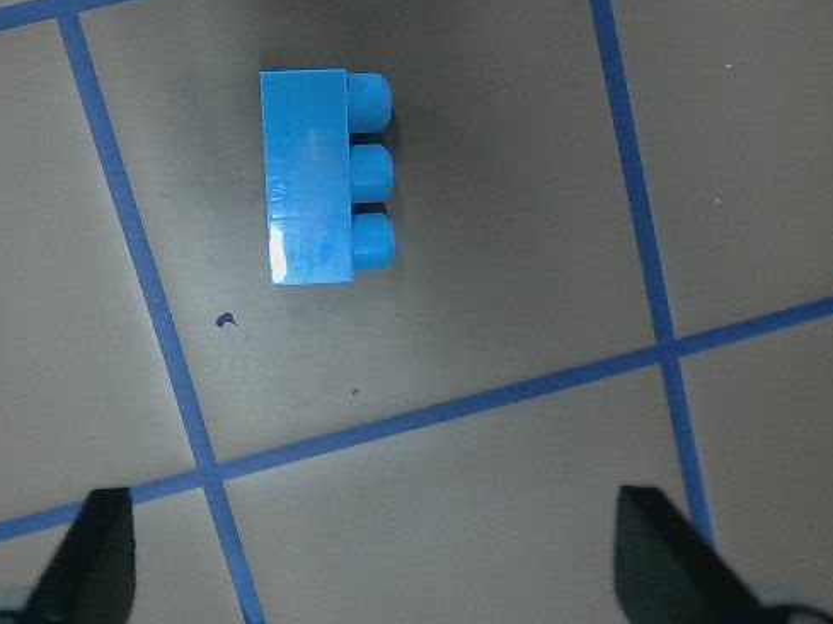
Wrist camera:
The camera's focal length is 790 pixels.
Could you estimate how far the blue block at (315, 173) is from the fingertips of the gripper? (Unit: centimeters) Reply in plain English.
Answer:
From the fingertips, the distance to the blue block at (315, 173) comes to 19.8 centimeters.
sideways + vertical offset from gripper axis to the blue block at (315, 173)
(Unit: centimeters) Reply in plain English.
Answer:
To center the blue block at (315, 173) on the tool axis, the gripper moves 1.5 centimeters left and 5.6 centimeters up.
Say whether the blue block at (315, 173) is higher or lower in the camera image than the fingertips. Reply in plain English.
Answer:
In the camera image, the blue block at (315, 173) appears higher than the fingertips.
